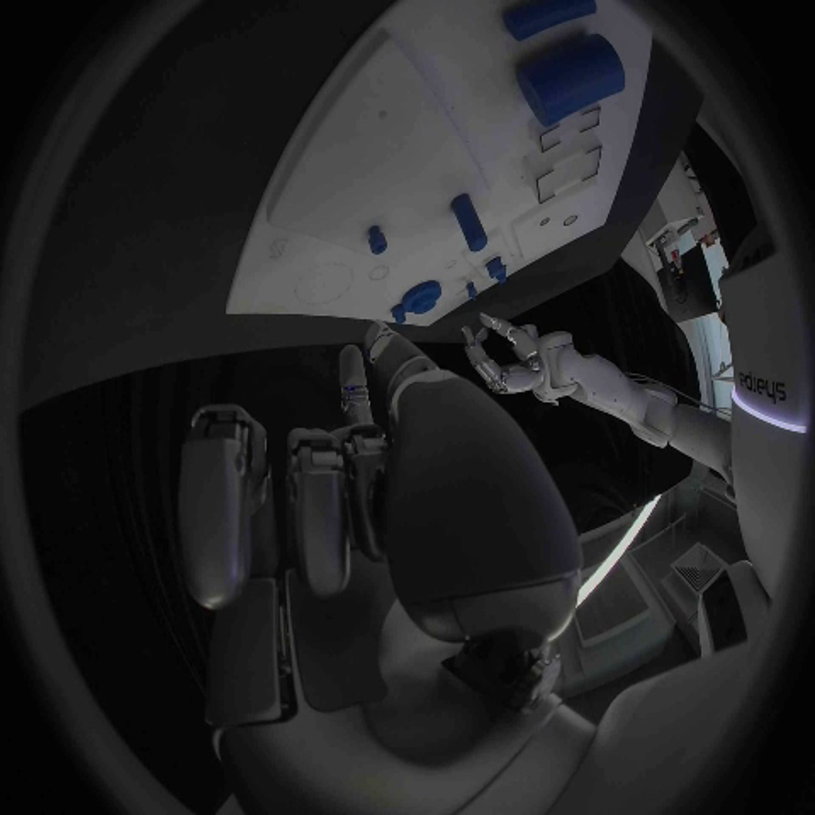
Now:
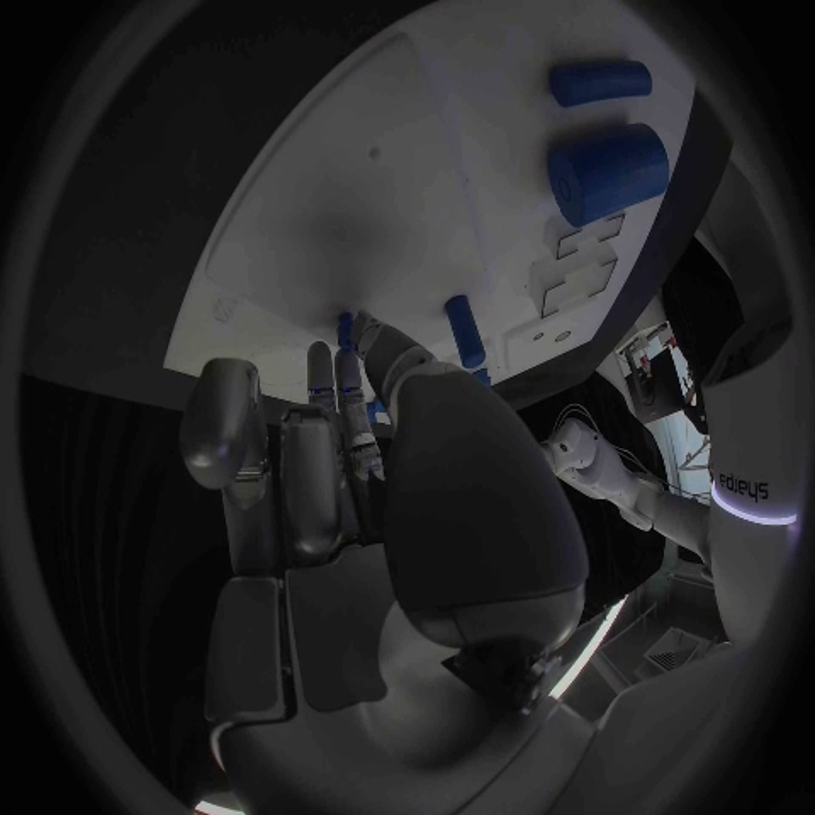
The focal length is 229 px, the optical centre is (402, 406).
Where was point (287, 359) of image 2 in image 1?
[328, 276]
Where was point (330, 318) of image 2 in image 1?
[361, 233]
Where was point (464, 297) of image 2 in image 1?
[466, 196]
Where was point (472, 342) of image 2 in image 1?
[476, 229]
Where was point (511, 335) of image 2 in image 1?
[518, 222]
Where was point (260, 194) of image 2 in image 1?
[306, 159]
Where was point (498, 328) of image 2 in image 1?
[504, 218]
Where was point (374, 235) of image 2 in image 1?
[388, 165]
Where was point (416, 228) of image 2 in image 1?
[418, 153]
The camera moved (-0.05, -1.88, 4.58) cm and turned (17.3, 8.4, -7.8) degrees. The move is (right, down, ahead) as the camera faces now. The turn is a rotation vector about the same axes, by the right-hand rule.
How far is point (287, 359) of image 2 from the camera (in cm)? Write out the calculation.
Same point in image 1: (328, 276)
Lens distortion: too large to triangulate
Depth ≈ 17.1 cm
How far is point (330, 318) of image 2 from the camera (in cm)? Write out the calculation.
Same point in image 1: (361, 233)
Lens distortion: too large to triangulate
Depth ≈ 12.7 cm
